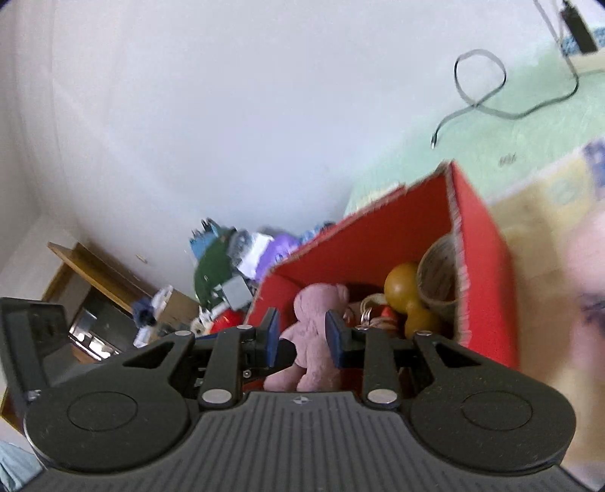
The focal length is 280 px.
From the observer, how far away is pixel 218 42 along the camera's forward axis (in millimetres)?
495

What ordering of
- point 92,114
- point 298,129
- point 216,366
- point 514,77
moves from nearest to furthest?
point 216,366, point 514,77, point 298,129, point 92,114

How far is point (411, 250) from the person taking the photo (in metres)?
0.285

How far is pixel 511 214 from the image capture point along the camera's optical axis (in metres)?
0.255

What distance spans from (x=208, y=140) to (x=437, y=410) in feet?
2.694

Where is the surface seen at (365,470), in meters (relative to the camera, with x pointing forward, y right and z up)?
(0.036, 0.010, -0.038)

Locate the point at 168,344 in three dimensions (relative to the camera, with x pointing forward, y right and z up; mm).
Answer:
(80, -44, -32)

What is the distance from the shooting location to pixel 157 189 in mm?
973

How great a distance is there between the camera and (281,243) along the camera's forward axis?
2.468 feet

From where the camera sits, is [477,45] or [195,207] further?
[195,207]

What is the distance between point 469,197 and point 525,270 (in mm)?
105

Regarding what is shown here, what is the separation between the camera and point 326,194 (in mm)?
769

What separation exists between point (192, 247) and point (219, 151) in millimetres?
541

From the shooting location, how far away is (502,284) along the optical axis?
0.179 metres

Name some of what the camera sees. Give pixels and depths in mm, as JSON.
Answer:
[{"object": "box", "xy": [483, 265], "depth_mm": 158}, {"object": "teddy", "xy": [317, 302], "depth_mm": 325}, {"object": "gourd", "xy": [402, 284], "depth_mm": 278}]

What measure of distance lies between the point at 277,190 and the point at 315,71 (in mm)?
377

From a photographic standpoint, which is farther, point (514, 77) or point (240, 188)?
point (240, 188)

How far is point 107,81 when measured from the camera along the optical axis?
2.049 ft
